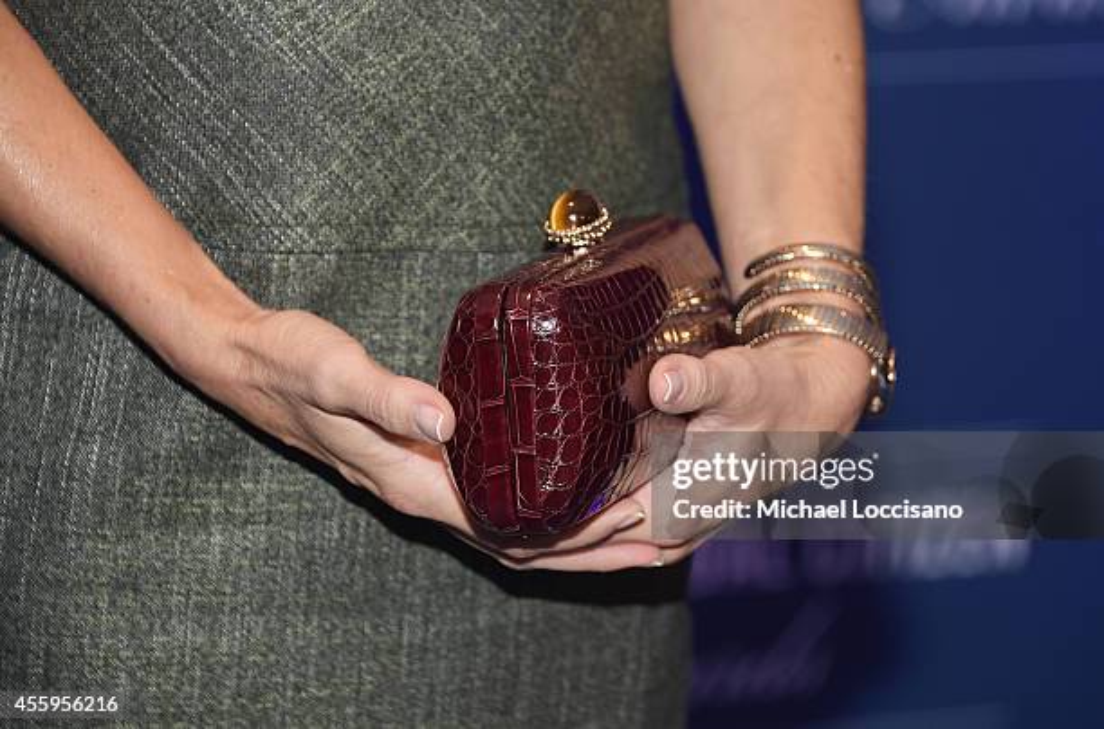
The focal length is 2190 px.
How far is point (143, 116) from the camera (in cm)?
81.9
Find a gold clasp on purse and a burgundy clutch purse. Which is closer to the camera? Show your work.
Gold clasp on purse: at (578, 221), depth ~ 79.9 cm
Burgundy clutch purse: at (574, 365), depth ~ 71.4 cm
Depths: 71.4 < 79.9
Closer to the camera: burgundy clutch purse
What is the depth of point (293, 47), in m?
0.813
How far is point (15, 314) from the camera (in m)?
0.830
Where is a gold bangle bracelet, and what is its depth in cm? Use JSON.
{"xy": [836, 329], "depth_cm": 85.8}
